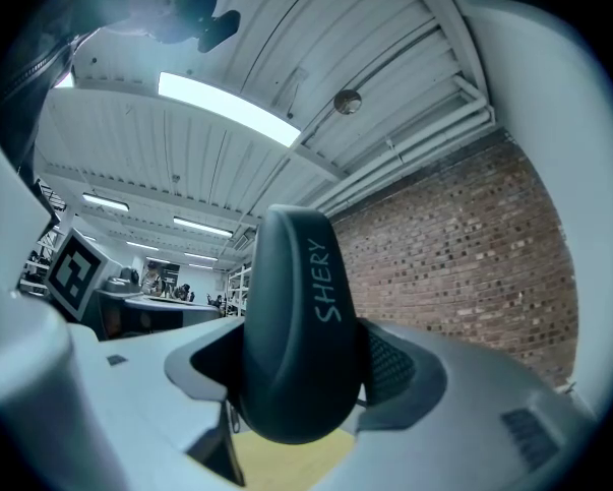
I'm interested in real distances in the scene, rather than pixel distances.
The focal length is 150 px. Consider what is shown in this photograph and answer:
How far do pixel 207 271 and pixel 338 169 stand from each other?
16.363 ft

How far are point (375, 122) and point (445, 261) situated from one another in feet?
4.758

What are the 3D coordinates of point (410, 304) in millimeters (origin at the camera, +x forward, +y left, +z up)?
(1211, -951, -544)

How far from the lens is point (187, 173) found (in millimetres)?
1715

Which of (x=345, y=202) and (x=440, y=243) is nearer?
(x=440, y=243)

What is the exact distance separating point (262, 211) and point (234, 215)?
0.541 m

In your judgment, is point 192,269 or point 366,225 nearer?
point 366,225

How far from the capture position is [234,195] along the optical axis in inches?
90.45

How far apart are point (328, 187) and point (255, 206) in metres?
1.345

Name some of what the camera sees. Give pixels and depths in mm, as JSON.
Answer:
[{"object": "case", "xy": [299, 326], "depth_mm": 71}]

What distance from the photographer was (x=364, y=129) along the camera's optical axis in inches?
50.89

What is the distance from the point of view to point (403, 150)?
3.653ft

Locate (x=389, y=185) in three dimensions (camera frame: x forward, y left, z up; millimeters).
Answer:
(1597, -975, 697)

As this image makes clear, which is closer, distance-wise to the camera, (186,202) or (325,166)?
(325,166)

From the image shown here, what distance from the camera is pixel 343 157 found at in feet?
5.443

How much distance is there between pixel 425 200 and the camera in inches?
49.24

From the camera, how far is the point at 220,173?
1.805 m

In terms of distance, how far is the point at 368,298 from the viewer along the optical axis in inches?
61.76
